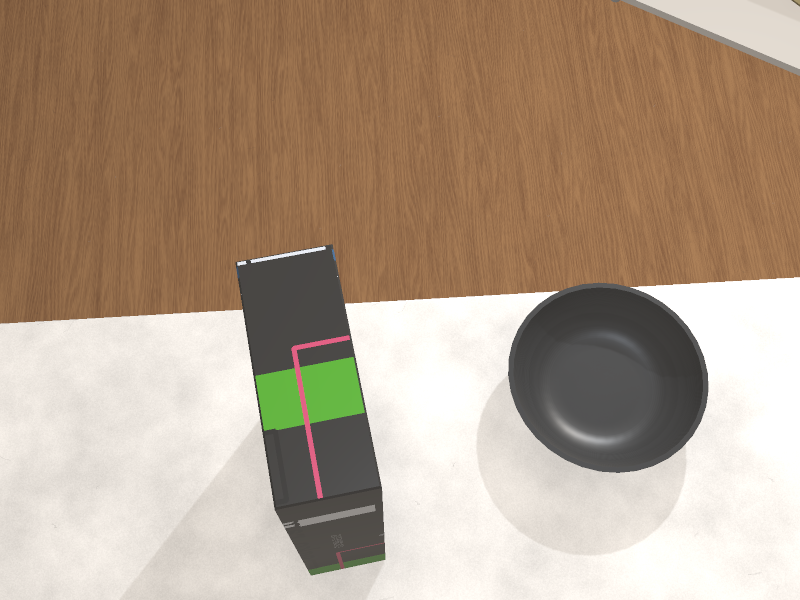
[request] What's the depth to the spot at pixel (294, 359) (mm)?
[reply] The spot at pixel (294, 359) has a depth from the camera of 392 millimetres.
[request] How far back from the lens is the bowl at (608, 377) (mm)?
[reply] From where the picture was taken, the bowl at (608, 377) is about 572 millimetres away.
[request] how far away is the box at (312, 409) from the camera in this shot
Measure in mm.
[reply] Along the camera's viewing axis, the box at (312, 409) is 384 millimetres out.
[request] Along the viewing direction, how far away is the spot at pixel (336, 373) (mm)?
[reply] From the lens, the spot at pixel (336, 373) is about 390 millimetres away.
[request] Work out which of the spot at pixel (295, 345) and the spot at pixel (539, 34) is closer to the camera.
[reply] In the depth comparison of the spot at pixel (295, 345) and the spot at pixel (539, 34), the closer one is the spot at pixel (295, 345).
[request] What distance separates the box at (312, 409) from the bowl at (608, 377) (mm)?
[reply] The distance of the box at (312, 409) from the bowl at (608, 377) is about 243 millimetres.
